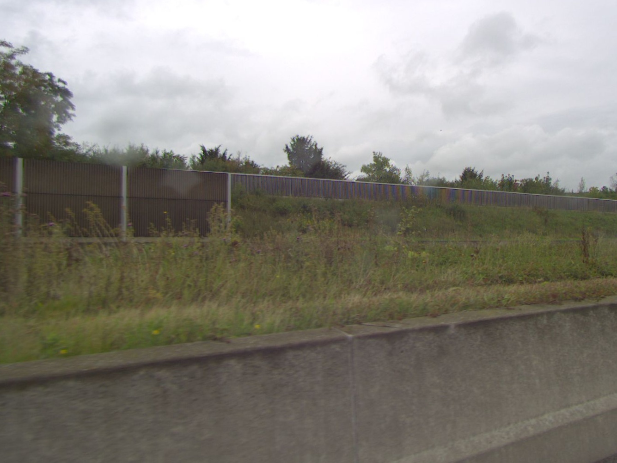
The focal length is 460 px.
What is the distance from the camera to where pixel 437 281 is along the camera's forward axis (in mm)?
4693

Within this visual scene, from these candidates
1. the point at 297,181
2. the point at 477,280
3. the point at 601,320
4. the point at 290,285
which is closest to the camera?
the point at 601,320

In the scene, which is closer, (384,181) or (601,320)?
(601,320)

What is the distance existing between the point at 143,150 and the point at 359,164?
19.2 meters

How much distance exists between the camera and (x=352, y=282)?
4344 millimetres

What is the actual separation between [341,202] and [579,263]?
29.4 meters

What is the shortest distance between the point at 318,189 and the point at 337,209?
3782 millimetres

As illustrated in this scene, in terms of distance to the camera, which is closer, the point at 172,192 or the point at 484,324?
the point at 484,324

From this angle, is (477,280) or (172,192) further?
(172,192)

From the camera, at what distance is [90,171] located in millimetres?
21113

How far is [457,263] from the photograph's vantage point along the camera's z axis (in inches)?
224

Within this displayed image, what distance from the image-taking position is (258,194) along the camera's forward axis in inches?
1297

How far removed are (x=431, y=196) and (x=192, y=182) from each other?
2371cm

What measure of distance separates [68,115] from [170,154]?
13.2 m

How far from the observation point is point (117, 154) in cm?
3051

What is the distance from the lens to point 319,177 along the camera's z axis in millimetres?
36162

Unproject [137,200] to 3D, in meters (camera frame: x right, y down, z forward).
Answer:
(-8.01, -1.44, 22.02)

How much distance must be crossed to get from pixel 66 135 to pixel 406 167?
88.3 ft

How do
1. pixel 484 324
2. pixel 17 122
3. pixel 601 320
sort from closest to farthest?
pixel 484 324, pixel 601 320, pixel 17 122

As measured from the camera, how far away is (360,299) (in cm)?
342

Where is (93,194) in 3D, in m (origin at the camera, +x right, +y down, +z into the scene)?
(-9.66, -1.62, 21.25)

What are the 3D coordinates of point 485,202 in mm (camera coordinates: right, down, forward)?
(16923, -2630, 42205)

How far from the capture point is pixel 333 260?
17.1ft
